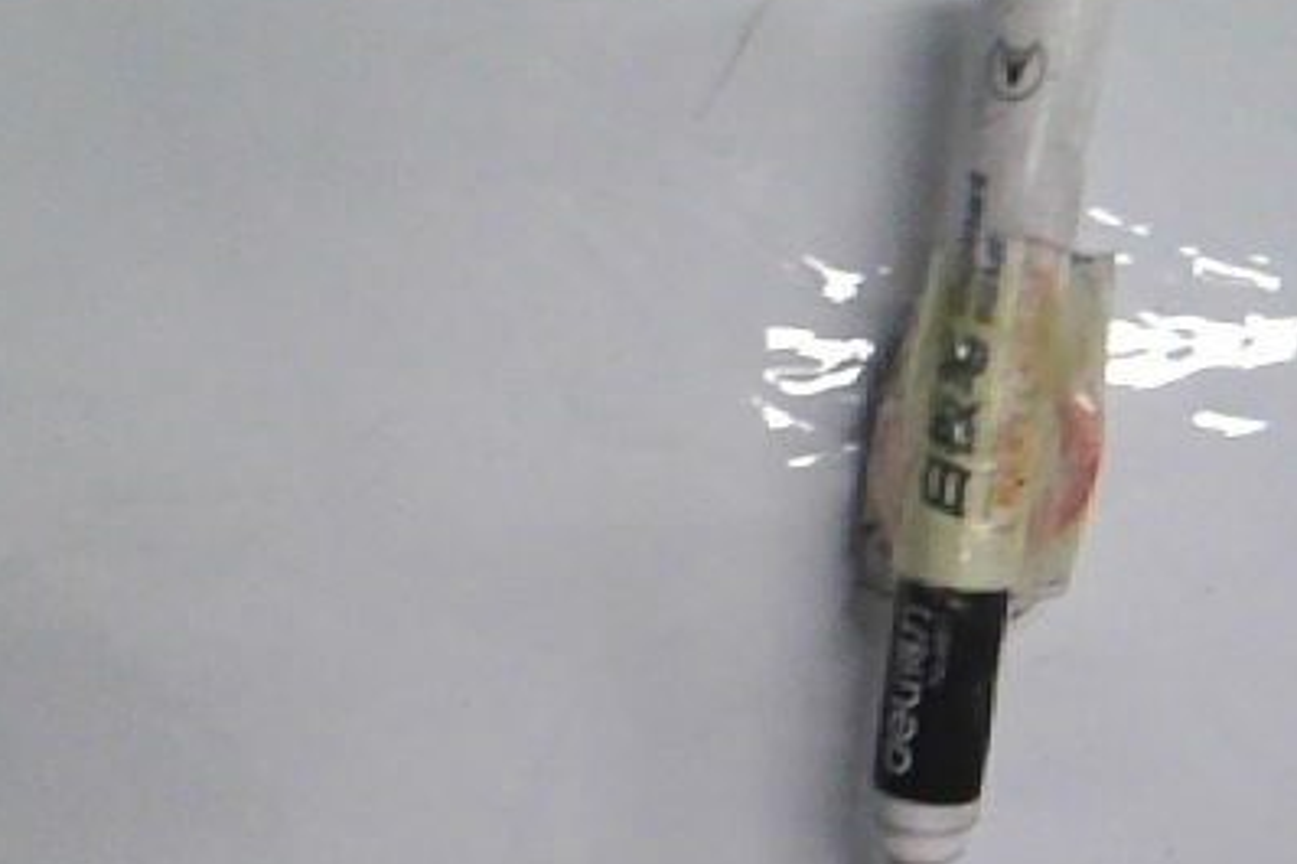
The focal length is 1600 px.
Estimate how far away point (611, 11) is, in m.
0.202
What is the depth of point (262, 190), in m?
0.203
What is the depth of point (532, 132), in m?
0.204
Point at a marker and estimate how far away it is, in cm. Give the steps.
Pixel: (1034, 63)
Opposite edges: (918, 460), (1037, 478)
Apparent size = √((1037 − 918)² + (478 − 460)²) = 120 px
True size ≈ 1.5 cm
Distance = focal length × true size / apparent size = 1600 × 1.5 / 120 = 20.0 cm
